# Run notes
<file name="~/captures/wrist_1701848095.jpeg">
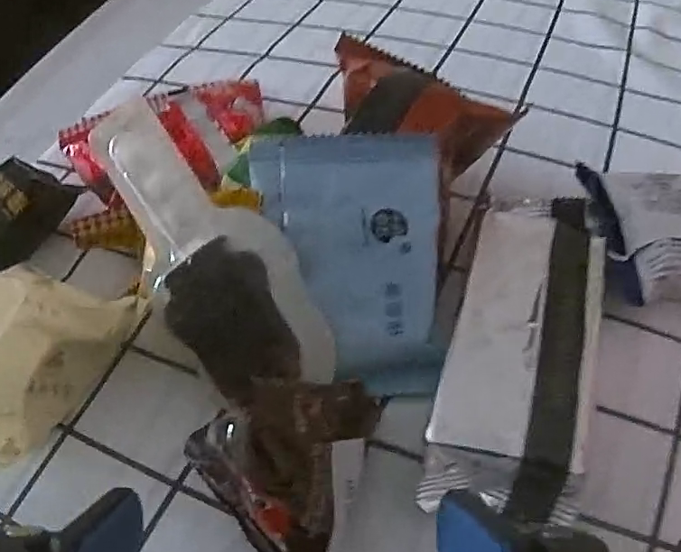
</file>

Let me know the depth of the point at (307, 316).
From the look of it, the point at (307, 316) is 20.5 cm from the camera.

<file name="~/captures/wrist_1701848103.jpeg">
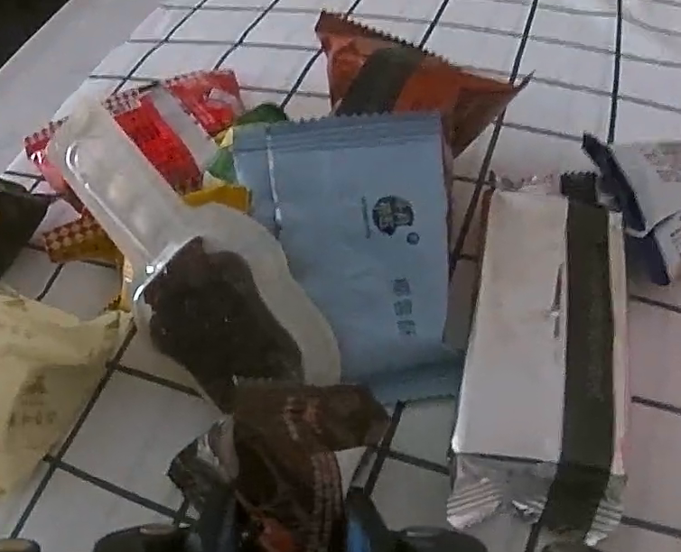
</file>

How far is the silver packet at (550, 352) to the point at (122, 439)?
The direct distance between the silver packet at (550, 352) and the point at (122, 439) works out to 12.9 cm.

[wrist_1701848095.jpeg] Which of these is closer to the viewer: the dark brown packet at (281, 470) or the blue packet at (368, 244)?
Comparing how far the dark brown packet at (281, 470) and the blue packet at (368, 244) are from the camera, the nearer is the dark brown packet.

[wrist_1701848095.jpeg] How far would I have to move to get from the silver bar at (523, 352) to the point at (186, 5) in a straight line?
Measured point to point, the silver bar at (523, 352) and the point at (186, 5) are 34.6 cm apart.

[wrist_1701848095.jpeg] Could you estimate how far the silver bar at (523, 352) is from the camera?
The distance between the camera and the silver bar at (523, 352) comes out to 19.5 cm.

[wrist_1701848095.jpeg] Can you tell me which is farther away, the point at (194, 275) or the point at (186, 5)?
Comparing the point at (194, 275) with the point at (186, 5), the object at greater depth is the point at (186, 5).

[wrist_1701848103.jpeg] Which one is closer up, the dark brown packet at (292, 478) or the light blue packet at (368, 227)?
Comparing the dark brown packet at (292, 478) and the light blue packet at (368, 227), the smaller distance from the camera belongs to the dark brown packet.

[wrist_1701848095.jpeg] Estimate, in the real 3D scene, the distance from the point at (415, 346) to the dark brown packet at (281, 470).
The vector from the point at (415, 346) to the dark brown packet at (281, 470) has a length of 6.2 cm.

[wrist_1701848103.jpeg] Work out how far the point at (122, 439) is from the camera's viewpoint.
From the look of it, the point at (122, 439) is 19.6 cm from the camera.

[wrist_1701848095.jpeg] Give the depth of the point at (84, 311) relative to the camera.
The depth of the point at (84, 311) is 20.8 cm.

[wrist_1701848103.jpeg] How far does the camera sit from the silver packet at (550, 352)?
The silver packet at (550, 352) appears at a camera distance of 17.5 cm.

